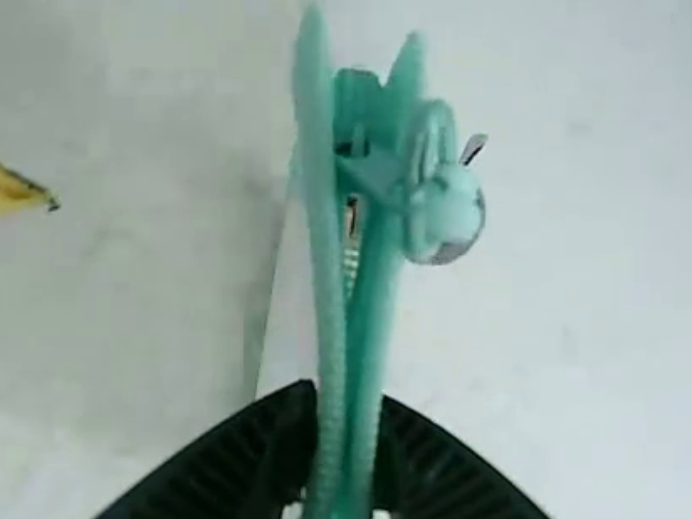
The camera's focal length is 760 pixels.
how far apart the spot at pixel column 634, row 333 and the spot at pixel column 388, row 41
a: 14cm b: 9cm c: 6cm d: 22cm
d: 22cm
Tell me the distance from the viewpoint to the spot at pixel column 182, row 513.
a: 10cm b: 6cm c: 17cm
a: 10cm
Estimate, in the real 3D scene, the distance from the spot at pixel column 509, row 323 to the spot at pixel column 182, row 494.
a: 32cm b: 15cm c: 3cm d: 7cm
a: 32cm
Compute the norm of the vector from the spot at pixel column 182, row 513 to the spot at pixel column 565, row 402.
a: 36cm b: 55cm c: 86cm
a: 36cm
